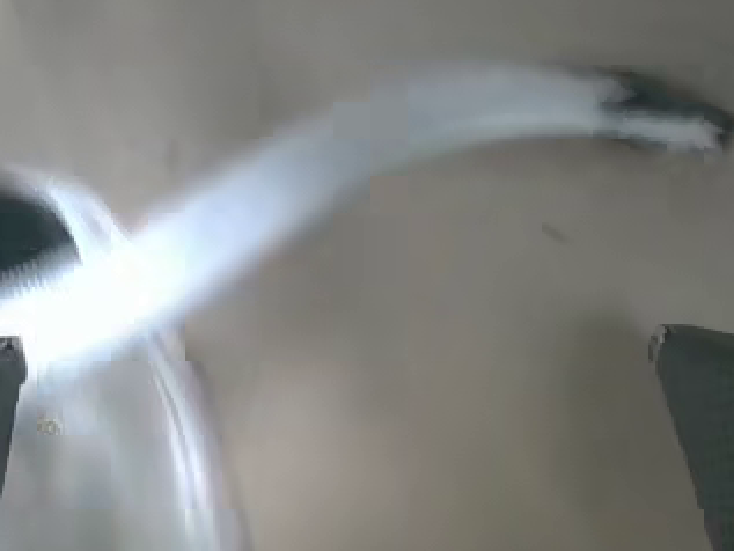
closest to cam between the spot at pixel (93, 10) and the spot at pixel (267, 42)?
the spot at pixel (267, 42)
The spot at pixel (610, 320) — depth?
approx. 4.7 in
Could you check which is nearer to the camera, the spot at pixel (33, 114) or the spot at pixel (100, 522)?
the spot at pixel (100, 522)
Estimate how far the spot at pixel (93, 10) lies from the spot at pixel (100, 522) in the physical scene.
approx. 4.6 in
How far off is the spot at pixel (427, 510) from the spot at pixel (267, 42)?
approx. 3.5 in
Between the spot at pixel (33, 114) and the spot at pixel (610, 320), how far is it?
approx. 6.0 in
